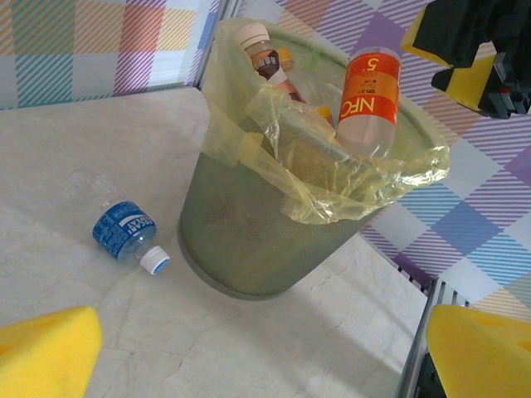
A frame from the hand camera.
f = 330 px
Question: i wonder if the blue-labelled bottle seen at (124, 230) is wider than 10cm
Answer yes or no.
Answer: no

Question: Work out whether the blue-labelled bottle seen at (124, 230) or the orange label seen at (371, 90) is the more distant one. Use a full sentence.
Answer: Of the blue-labelled bottle seen at (124, 230) and the orange label seen at (371, 90), the more distant from the viewpoint is the blue-labelled bottle.

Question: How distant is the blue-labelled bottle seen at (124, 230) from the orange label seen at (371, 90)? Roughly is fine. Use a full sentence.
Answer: The vector from the orange label seen at (371, 90) to the blue-labelled bottle seen at (124, 230) has a length of 30cm.

